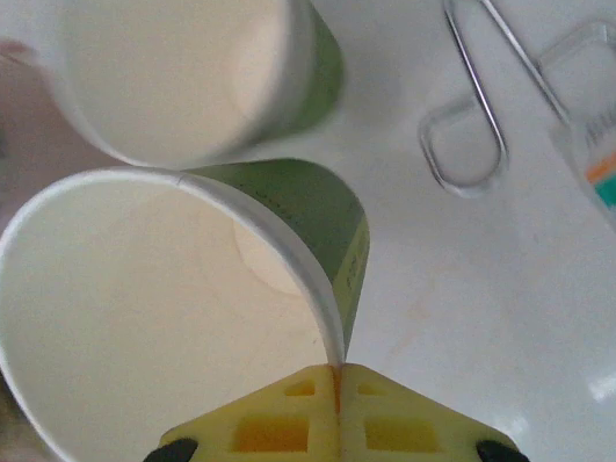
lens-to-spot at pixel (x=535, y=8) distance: 8 inches
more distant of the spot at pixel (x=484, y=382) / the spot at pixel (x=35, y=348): the spot at pixel (x=484, y=382)
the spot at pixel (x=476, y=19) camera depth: 9 inches
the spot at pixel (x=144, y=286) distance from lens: 6 inches
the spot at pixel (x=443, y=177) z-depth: 9 inches
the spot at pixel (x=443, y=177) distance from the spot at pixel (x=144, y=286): 6 inches
